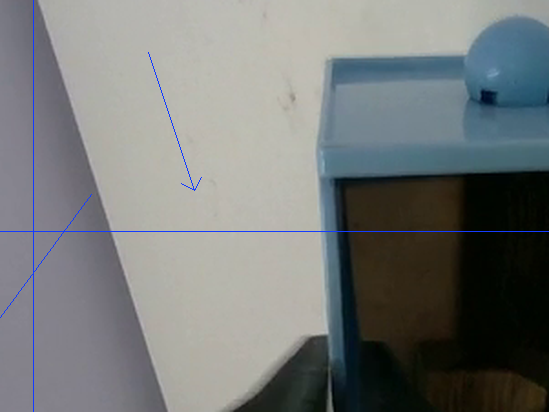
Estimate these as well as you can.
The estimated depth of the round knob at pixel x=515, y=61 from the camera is 12.6cm.
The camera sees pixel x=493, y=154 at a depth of 10.2cm.
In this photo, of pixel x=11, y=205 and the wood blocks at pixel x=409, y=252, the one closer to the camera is the wood blocks at pixel x=409, y=252.
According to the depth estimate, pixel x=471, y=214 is 15.1cm from the camera.
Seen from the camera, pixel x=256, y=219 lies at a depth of 34.4cm.
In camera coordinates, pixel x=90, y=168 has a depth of 57.7cm.
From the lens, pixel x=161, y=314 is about 49.3cm away.
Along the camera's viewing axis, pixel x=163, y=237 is 45.3cm out.
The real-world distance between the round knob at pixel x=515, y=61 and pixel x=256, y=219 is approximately 22.6cm.
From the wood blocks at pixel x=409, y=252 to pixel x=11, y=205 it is 45.8cm.
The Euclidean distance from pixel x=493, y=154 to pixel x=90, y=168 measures 50.5cm.
